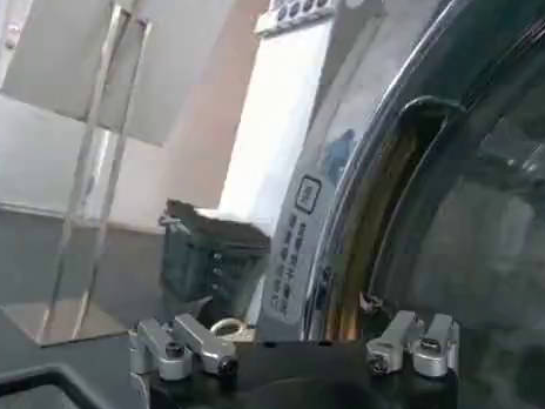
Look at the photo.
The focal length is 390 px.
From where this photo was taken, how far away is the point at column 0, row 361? Its depth is about 92.7 centimeters.
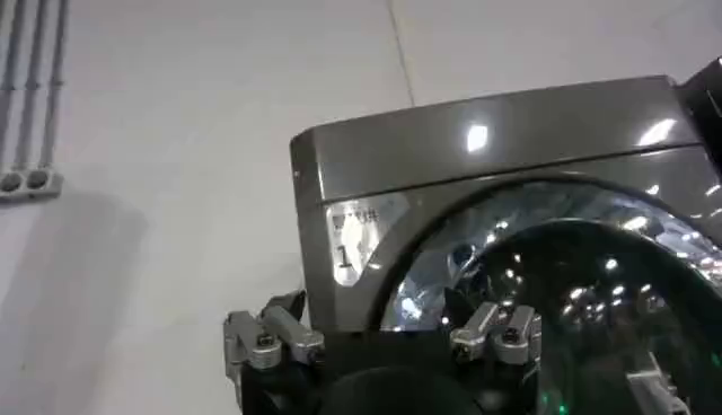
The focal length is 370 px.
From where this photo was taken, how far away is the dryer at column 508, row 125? Its depth is about 59.2 centimeters.
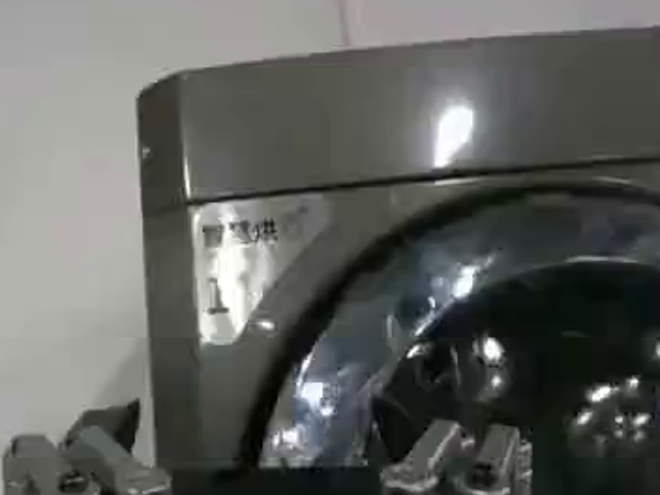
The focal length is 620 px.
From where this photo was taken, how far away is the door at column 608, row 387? Its depth is about 56.6 centimeters.
